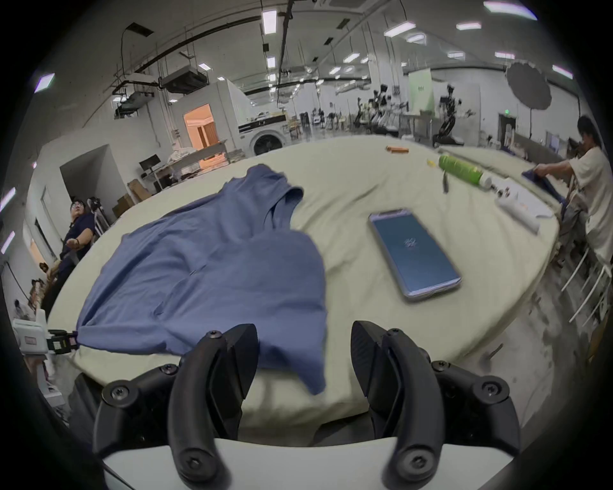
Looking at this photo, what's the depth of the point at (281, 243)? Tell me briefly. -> 23.5 centimeters, roughly.
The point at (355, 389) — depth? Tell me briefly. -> The camera is 11.2 centimeters from the point at (355, 389).
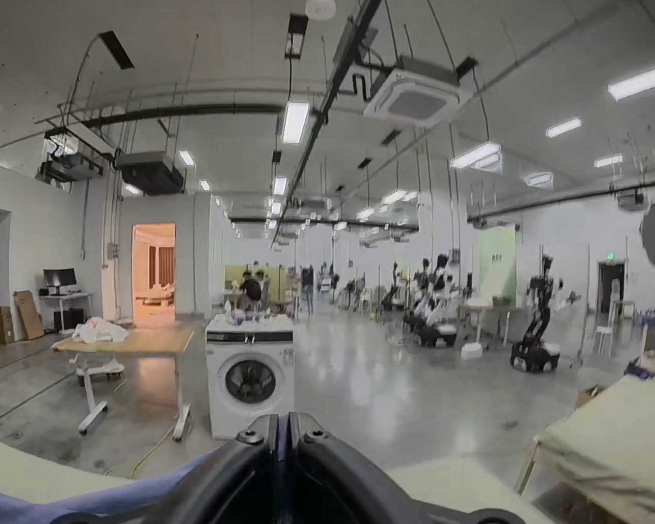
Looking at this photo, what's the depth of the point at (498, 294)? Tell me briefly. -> 461.5 centimeters, roughly.
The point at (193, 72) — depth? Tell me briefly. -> The camera is 463.4 centimeters from the point at (193, 72).
